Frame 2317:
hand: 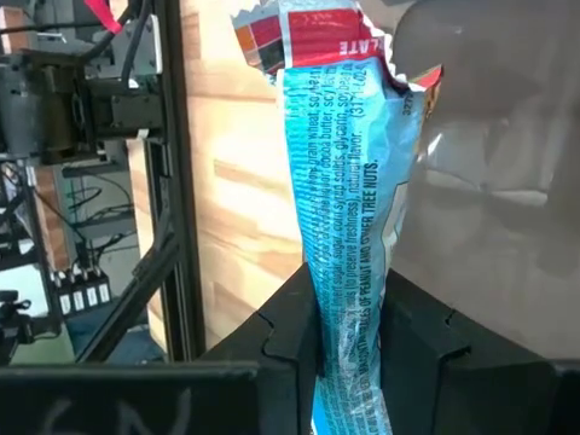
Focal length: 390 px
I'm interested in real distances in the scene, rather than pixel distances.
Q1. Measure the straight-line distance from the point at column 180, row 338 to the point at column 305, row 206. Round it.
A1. Approximately 18 inches

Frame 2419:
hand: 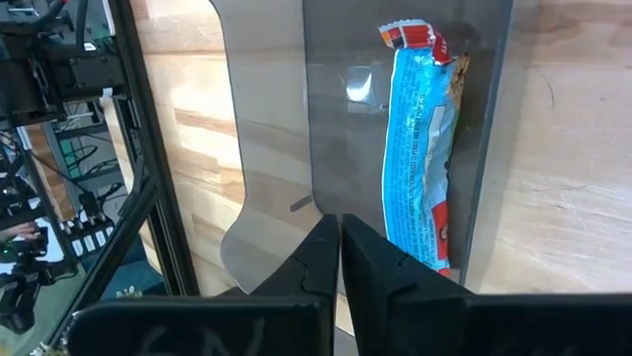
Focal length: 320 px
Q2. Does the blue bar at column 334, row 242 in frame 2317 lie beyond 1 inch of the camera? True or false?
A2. True

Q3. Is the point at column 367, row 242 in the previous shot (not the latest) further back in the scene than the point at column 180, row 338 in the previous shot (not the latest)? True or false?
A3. False

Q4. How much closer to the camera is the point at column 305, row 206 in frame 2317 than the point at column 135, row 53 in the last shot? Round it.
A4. 11 inches

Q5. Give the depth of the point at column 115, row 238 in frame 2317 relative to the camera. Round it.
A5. Approximately 60 inches

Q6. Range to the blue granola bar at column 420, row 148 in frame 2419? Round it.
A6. Approximately 6 inches

